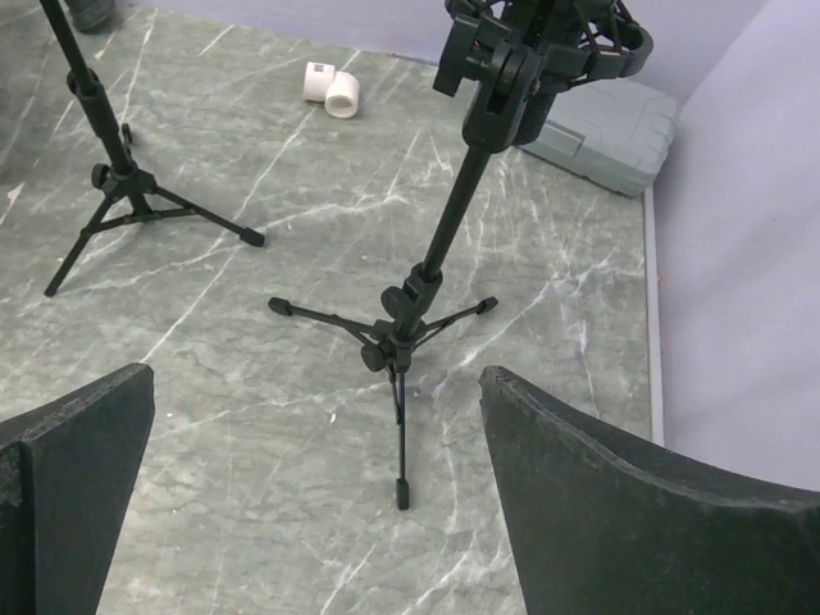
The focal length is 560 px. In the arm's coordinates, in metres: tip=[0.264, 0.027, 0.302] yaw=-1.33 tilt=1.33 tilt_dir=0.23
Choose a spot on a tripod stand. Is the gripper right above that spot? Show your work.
Tripod stand: pixel (119, 180)
Where the gripper would land: (307, 506)
Offset right in the image ~ -0.159 m
Offset up in the image ~ 0.239 m
Image right, in the arm's axes = (cos(yaw), sin(yaw)) = (cos(-1.33), sin(-1.33)) = (0.238, -0.971)
Image up, in the arm's axes = (-sin(yaw), cos(yaw)) = (0.971, 0.238)
Move = offset right * image right + offset up * image up = -0.159 * (0.238, -0.971) + 0.239 * (0.971, 0.238) = (0.194, 0.211) m
Goal = tip + move = (0.264, 0.027) + (0.194, 0.211) = (0.458, 0.238) m
Length of the move = sqrt(0.194**2 + 0.211**2) = 0.287 m
Lined up (within 0.02 m)? 0.287 >= 0.02, so no
